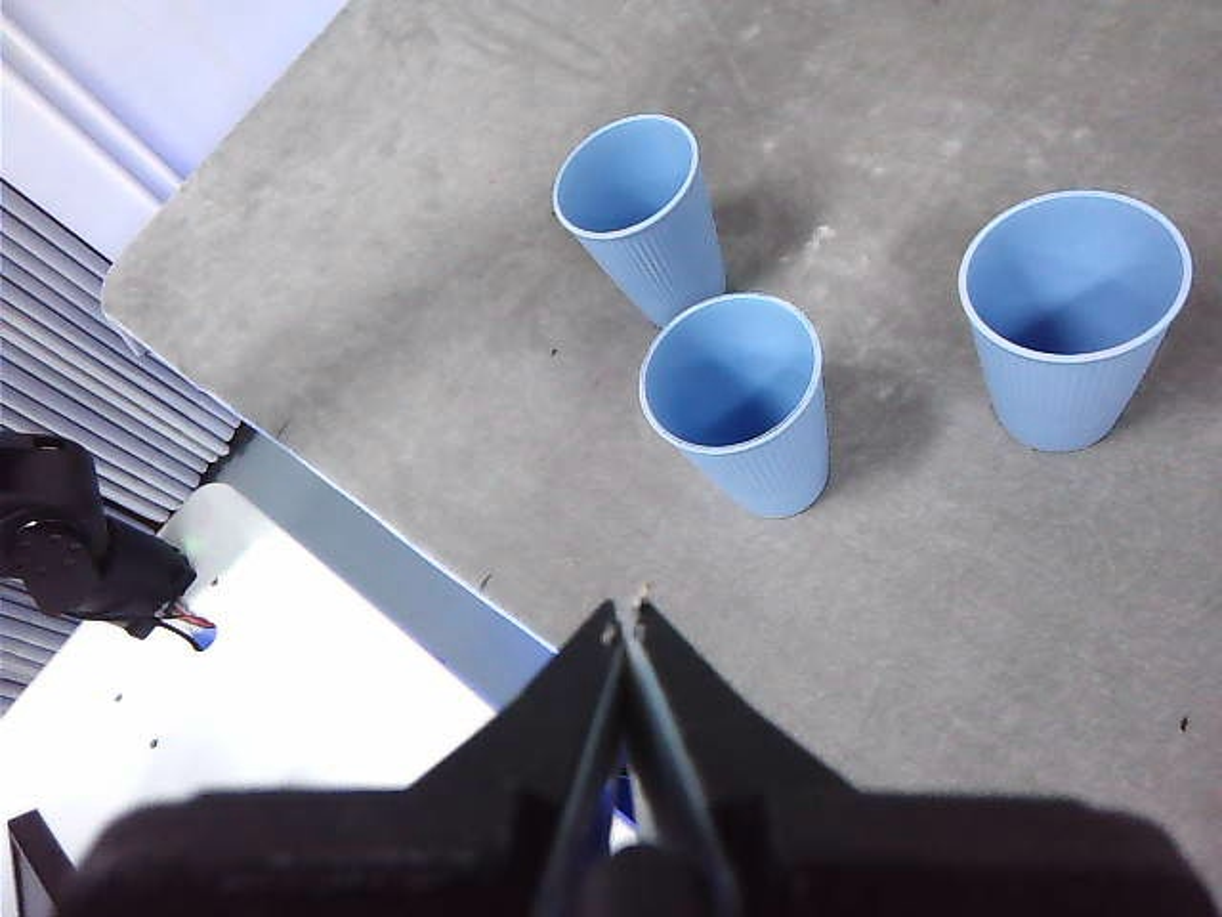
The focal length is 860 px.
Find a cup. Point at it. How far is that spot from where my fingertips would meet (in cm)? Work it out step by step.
Where the fingertips would meet: pixel (625, 622), depth ~ 13.4 cm
Cup: pixel (631, 191), depth ~ 50.7 cm
Ahead = object depth - fingertip depth = 50.7 - 13.4 = 37.3 cm
Right of the fingertips ~ 0.3 cm
Down from the fingertips ~ -18.1 cm
Distance = sqrt(ahead**2 + right**2 + down**2) = sqrt(37.3**2 + 0.3**2 + (-18.1)**2) = 41.5 cm
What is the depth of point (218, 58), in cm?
129.3
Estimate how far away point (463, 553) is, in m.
0.520
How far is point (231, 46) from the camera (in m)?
1.292
